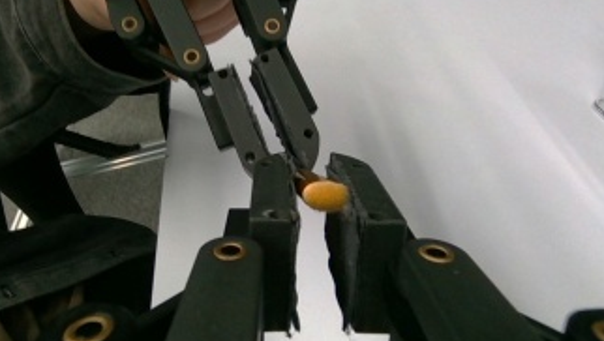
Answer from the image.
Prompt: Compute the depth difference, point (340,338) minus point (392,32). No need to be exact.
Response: Close to -16 cm.

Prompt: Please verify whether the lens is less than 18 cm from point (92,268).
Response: No.

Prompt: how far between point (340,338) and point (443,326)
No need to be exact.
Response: Close to 19 cm.

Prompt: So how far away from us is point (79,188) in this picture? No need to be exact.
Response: Looks like 125 cm.

